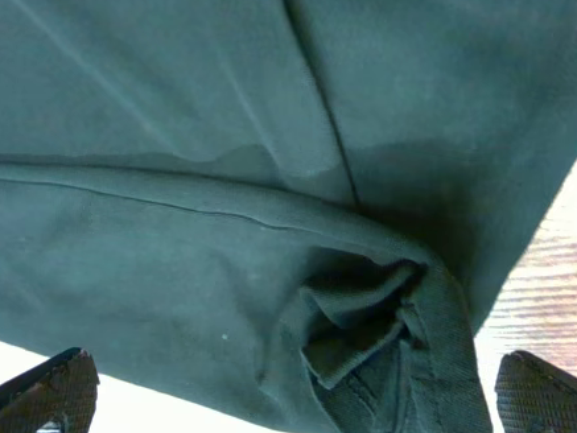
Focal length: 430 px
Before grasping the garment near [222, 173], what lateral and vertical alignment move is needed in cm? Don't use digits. left by four centimetres, up by zero centimetres
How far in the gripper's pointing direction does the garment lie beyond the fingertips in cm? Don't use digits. thirteen centimetres
